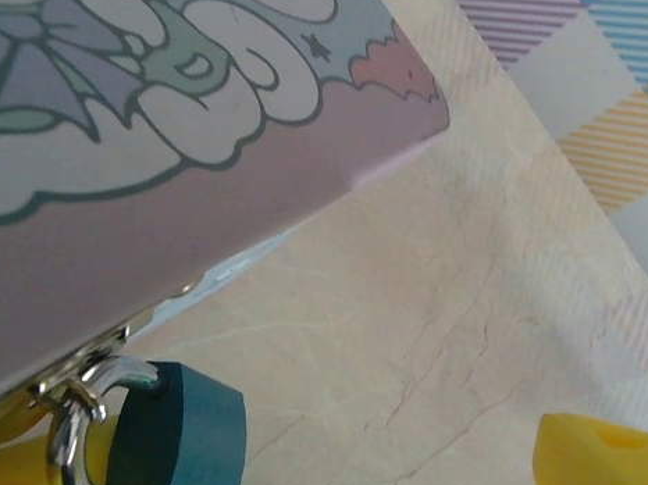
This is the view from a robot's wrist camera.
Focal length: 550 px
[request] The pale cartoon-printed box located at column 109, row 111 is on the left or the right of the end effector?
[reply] left
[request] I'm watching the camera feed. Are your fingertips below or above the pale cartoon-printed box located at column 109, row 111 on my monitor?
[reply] below
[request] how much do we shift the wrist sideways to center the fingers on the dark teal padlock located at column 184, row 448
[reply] left: 2.1 cm
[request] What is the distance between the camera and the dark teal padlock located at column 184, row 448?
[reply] 7.4 cm
